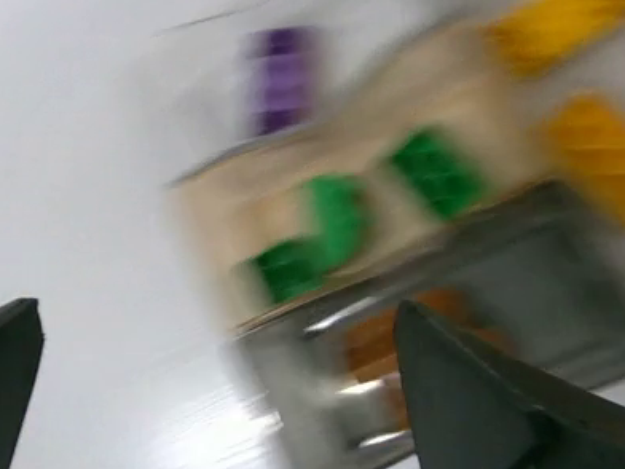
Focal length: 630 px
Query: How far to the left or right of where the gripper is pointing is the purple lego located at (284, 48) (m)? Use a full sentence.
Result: The sideways correction needed to align the end effector with the purple lego located at (284, 48) is 0.028 m to the right.
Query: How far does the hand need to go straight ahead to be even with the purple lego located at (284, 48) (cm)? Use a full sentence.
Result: The fingertips would come level with the purple lego located at (284, 48) after a forward move of 21.9 cm.
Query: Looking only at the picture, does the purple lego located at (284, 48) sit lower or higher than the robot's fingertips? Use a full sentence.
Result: The purple lego located at (284, 48) is higher in the picture.
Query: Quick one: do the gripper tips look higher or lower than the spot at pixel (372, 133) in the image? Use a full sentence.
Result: In the image, the gripper tips appear lower than the spot at pixel (372, 133).
